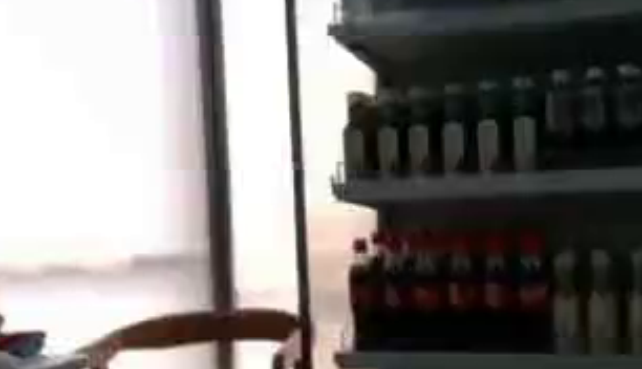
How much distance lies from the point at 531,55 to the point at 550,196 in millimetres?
332

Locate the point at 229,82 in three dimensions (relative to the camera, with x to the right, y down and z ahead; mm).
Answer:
(-273, -313, 2336)

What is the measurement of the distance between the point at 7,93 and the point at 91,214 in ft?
1.738

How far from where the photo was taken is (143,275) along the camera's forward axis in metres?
2.438

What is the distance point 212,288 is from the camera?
2.311m

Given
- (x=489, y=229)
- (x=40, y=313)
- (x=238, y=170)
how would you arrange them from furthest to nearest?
(x=40, y=313) → (x=238, y=170) → (x=489, y=229)

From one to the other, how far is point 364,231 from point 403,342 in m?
0.699

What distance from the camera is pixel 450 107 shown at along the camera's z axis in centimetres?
144.5

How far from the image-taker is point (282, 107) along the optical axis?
2256mm

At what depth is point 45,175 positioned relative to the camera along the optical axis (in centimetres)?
260.6

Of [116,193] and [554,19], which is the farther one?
[116,193]

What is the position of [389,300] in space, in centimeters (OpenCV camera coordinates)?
(14.2, 24.0, 142.7)

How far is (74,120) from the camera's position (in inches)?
100.92

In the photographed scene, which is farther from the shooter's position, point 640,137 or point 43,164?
point 43,164

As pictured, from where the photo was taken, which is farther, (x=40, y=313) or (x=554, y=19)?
(x=40, y=313)

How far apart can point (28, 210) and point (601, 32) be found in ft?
6.693

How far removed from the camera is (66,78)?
2.582m

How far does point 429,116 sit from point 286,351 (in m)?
0.628

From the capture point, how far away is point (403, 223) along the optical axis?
1.766 m

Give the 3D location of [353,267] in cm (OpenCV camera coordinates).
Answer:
(7.2, 17.8, 149.8)

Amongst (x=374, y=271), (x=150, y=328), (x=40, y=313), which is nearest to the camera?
(x=374, y=271)

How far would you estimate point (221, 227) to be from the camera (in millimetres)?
2314

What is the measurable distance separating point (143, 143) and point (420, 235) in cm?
122.5
